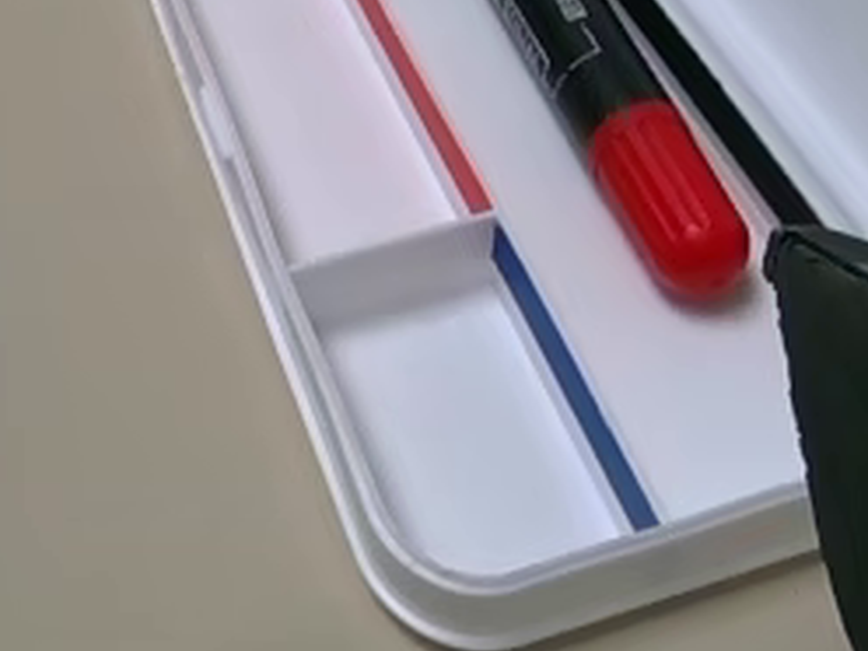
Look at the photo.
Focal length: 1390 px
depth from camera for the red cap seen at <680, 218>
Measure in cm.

22.0

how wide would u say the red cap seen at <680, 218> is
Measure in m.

0.016

